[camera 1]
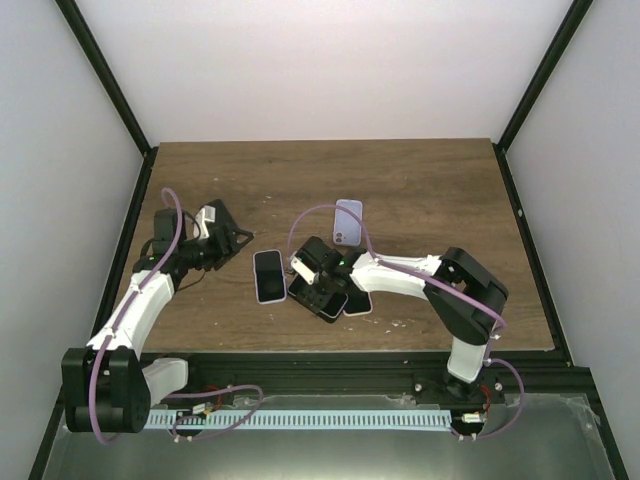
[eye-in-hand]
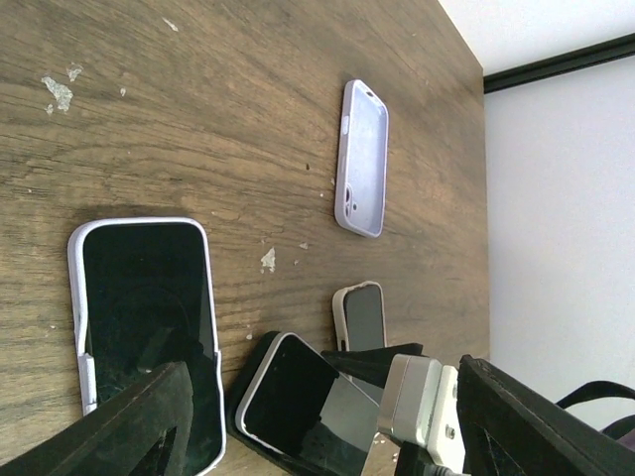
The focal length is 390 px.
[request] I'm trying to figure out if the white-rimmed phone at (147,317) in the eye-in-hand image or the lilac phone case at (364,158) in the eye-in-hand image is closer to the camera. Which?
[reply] The white-rimmed phone
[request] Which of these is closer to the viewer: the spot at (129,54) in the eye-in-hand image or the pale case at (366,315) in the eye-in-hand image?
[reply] The spot at (129,54) in the eye-in-hand image
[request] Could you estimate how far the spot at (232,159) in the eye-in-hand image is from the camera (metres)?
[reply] 0.272 m
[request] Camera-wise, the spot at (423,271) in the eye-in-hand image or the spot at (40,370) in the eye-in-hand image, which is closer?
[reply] The spot at (40,370) in the eye-in-hand image
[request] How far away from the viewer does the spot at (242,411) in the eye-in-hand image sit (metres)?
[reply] 0.246 m
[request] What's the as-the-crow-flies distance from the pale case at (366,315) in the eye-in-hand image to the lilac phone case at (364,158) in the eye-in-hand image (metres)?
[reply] 0.162 m
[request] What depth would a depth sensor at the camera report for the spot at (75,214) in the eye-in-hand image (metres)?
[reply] 0.191 m
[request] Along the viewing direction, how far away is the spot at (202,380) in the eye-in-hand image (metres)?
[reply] 0.230 m
